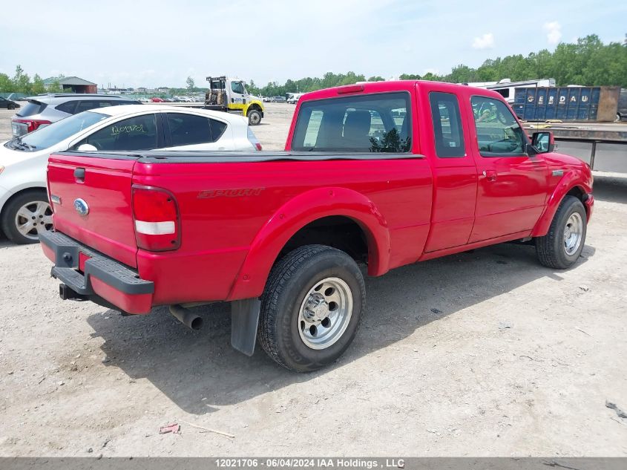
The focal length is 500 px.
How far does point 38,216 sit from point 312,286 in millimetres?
4717

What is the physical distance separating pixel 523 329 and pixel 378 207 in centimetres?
173

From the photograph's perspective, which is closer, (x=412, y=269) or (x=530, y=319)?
(x=530, y=319)

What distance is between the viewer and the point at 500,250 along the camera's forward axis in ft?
21.8

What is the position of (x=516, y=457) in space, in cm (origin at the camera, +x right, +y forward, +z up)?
(107, 263, -118)

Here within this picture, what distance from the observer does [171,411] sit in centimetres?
301

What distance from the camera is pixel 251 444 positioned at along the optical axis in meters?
2.72

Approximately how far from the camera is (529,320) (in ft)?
14.3

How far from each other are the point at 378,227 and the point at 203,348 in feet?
5.28

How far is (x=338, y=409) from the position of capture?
305 cm

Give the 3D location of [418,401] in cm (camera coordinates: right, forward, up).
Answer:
(66, 314, -105)

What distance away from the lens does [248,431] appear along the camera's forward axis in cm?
283

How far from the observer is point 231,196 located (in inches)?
110

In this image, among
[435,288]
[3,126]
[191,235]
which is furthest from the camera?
[3,126]

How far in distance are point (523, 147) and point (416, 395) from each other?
117 inches

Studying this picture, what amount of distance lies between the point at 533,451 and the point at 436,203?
1977 millimetres

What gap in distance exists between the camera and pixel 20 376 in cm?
336

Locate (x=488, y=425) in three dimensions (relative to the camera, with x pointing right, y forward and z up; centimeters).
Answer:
(102, 291, -111)

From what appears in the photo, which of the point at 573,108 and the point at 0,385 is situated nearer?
the point at 0,385

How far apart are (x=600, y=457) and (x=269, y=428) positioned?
1.79m

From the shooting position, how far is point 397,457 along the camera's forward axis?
263cm

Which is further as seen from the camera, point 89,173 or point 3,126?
point 3,126

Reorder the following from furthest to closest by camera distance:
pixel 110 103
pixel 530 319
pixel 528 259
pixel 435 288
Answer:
pixel 110 103
pixel 528 259
pixel 435 288
pixel 530 319
